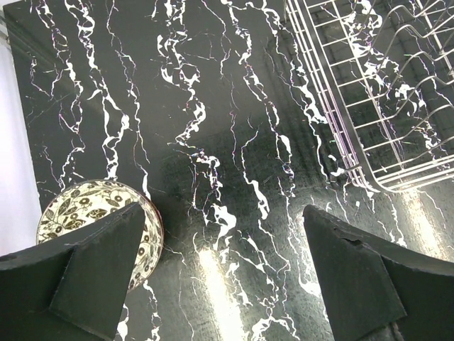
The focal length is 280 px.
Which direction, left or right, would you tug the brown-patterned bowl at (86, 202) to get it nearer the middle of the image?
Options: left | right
right

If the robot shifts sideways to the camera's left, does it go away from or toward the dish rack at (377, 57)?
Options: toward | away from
away from

